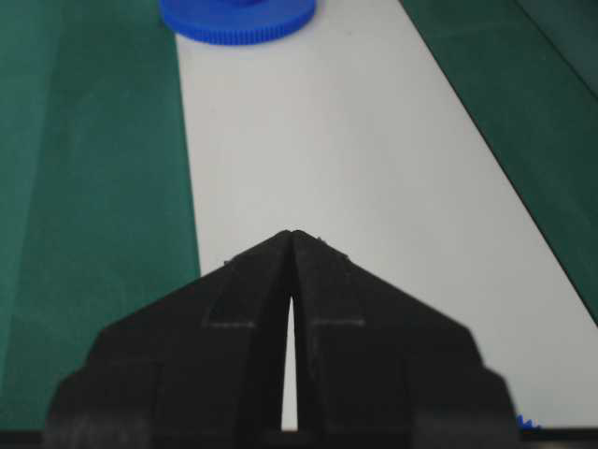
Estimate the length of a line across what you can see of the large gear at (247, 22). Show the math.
Actual span ≈ 12.8 cm
Endpoints: (164, 22), (307, 22)
Apparent span = 307 - 164 = 143 px
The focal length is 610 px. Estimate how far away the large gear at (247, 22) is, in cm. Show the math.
Depth = focal length * actual span / apparent span = 610 * 12.8 / 143 = 54.6 cm
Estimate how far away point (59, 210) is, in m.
0.405
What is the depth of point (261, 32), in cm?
52.3
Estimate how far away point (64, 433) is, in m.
0.065
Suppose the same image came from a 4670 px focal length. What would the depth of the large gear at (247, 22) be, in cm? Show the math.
Depth = focal length * actual span / apparent span = 4670 * 12.8 / 143 = 418.0 cm
